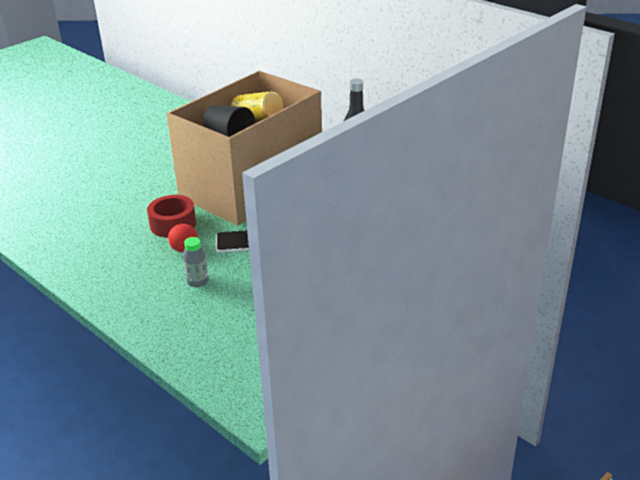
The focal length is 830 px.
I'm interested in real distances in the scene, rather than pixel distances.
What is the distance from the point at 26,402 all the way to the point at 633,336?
1.941 metres

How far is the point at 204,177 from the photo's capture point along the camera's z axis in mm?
1863

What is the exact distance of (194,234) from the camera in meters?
1.763

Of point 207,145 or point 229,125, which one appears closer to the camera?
point 207,145

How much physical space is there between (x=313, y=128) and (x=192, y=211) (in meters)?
0.354

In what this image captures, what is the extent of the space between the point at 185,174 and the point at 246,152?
0.191 m

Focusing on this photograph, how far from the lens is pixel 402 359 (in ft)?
4.723

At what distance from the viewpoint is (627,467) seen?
2.271 metres

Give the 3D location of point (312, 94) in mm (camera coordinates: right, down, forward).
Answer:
(-17, -336, 1909)

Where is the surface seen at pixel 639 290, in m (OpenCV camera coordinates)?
(1.122, 0.177, 2.905)

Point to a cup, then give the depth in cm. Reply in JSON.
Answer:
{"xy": [221, 117], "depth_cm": 183.6}

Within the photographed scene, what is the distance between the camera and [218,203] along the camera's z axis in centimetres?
187.4

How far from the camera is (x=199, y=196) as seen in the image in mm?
1911

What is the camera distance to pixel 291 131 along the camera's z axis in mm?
1892

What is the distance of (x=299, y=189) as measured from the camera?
3.450 feet

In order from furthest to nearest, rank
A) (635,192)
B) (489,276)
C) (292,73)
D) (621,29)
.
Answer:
(635,192) > (621,29) > (292,73) > (489,276)

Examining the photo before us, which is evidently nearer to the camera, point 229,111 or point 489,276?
point 489,276

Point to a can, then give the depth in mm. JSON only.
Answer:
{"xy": [260, 104], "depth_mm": 1881}

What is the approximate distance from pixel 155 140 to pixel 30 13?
199.8cm
